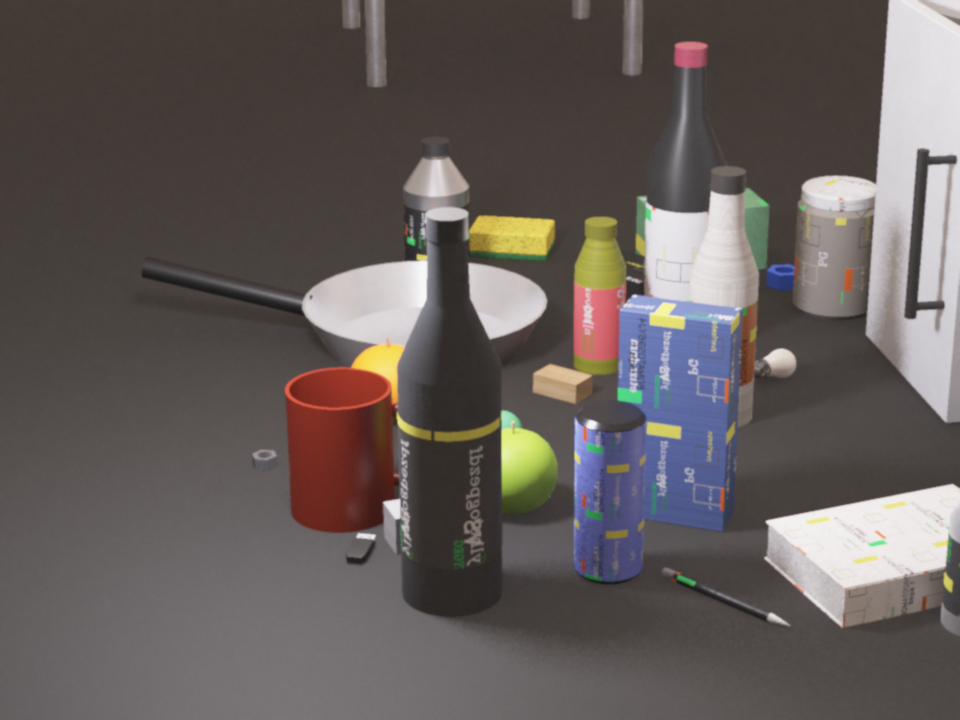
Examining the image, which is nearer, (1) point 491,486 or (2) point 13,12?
(1) point 491,486

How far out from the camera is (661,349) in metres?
1.585

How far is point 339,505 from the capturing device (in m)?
1.618

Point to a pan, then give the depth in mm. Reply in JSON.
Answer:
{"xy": [376, 303], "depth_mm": 2077}

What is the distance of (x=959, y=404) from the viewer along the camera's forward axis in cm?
180.8

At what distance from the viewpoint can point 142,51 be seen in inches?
123.83

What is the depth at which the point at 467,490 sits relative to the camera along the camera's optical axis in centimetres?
146.4

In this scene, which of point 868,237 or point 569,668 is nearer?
point 569,668

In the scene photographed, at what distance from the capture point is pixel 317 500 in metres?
1.621

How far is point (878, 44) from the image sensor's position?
10.344 ft

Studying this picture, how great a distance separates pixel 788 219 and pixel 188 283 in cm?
74.0

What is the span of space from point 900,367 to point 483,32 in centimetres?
148.3

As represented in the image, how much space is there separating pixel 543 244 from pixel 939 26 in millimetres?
586

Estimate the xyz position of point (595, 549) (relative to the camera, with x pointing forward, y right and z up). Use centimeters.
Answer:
(153.2, 8.7, -14.3)

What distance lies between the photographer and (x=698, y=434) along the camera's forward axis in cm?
160.0

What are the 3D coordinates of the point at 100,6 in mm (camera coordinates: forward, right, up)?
(3447, -646, 602)

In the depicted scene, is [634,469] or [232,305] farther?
[232,305]

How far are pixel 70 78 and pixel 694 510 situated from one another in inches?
65.43

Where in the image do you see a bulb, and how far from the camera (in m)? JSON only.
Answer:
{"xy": [775, 365], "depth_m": 1.900}
